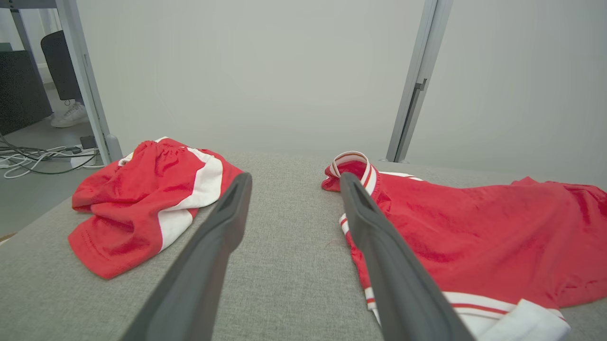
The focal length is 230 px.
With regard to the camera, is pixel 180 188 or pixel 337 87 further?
pixel 337 87

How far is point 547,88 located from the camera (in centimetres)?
63.1

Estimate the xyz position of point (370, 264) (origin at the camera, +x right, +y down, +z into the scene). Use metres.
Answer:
(0.021, 0.032, 0.073)

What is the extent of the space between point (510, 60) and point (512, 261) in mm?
647

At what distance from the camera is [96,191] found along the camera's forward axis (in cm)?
28.1

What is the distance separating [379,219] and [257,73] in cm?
68.0

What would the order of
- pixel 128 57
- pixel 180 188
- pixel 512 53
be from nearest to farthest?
pixel 180 188 < pixel 512 53 < pixel 128 57

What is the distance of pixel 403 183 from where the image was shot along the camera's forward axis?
1.032ft

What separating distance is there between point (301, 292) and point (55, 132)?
6.336 ft

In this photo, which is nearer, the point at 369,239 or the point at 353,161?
the point at 369,239

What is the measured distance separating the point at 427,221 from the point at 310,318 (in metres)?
0.178

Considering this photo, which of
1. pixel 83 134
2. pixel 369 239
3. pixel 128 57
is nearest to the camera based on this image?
pixel 369 239

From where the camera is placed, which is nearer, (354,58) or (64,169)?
(354,58)

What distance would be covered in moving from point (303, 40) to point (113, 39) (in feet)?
1.850

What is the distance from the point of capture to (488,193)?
0.935 ft

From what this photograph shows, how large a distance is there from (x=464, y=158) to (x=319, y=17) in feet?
2.067

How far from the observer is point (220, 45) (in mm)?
647

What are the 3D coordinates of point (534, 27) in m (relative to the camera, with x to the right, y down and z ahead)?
(0.605, -0.359, 0.567)

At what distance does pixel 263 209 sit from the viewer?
29.8cm

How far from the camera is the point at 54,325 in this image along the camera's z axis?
0.167 meters

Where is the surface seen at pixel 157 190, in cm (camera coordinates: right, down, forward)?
(-18.8, 3.4, 29.3)

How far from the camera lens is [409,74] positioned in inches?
25.57

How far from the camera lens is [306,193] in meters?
0.337
